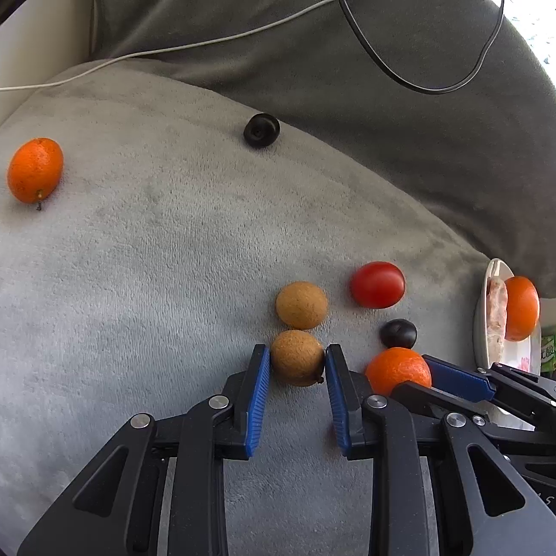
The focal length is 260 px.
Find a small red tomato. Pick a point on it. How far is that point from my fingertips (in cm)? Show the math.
Where the fingertips would meet: pixel (297, 352), depth ≈ 13.1 cm
Small red tomato: pixel (377, 284), depth ≈ 14.9 cm
Ahead = object depth - fingertip depth = 14.9 - 13.1 = 1.8 cm
Right of the fingertips ≈ 4.7 cm
Down from the fingertips ≈ -3.4 cm
Straight-line distance = sqrt(ahead^2 + right^2 + down^2) = sqrt(1.8^2 + 4.7^2 + (-3.4)^2) = 6.1 cm
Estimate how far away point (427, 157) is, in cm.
21.5
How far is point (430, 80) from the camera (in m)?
0.141
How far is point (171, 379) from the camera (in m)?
0.107
